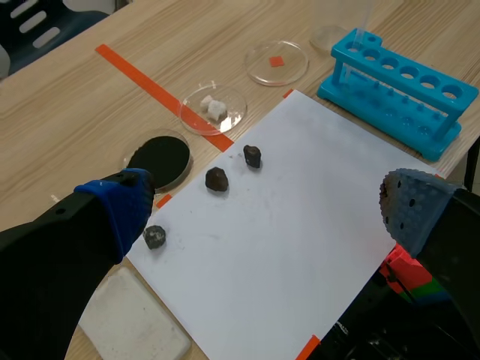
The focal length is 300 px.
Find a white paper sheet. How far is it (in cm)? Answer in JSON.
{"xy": [262, 264], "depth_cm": 29.0}
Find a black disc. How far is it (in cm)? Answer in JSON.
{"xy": [163, 155], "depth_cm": 36.5}
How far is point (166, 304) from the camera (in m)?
0.281
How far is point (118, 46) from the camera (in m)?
0.491
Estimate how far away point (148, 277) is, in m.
0.295
